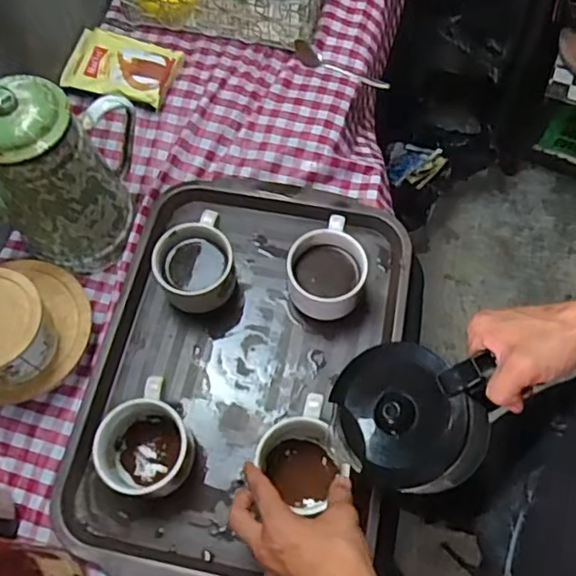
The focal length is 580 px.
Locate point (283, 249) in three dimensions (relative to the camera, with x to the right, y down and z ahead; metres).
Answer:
(-0.005, -0.043, 0.652)

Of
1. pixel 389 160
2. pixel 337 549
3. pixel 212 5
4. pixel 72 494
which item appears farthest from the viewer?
pixel 389 160

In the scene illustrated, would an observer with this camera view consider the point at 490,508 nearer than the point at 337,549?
No

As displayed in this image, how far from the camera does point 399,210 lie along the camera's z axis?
4.333 ft

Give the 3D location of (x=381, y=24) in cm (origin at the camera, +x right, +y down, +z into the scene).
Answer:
(12.4, -35.1, 77.3)

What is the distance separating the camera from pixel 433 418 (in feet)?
1.491

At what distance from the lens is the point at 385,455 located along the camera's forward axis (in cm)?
45.9

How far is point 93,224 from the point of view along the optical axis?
23.27 inches

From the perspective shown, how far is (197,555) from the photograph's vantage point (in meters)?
0.530

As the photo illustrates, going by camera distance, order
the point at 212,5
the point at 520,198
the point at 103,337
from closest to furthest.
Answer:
1. the point at 103,337
2. the point at 212,5
3. the point at 520,198

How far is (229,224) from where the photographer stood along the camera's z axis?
0.668m

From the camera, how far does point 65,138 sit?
1.685ft

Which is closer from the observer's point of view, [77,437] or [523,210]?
[77,437]

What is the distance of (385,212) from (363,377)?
24.6 cm

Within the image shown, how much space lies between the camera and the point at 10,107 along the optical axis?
1.576ft

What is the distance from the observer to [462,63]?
1.176 meters

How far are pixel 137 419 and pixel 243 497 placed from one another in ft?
0.470

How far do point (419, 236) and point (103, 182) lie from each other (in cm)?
96.2

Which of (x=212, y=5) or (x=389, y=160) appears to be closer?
(x=212, y=5)

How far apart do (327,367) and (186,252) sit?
0.191 m

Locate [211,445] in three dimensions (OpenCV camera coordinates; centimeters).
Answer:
(-7.5, 15.5, 57.2)

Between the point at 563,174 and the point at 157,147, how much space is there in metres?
1.166

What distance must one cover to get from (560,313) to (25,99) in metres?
0.464
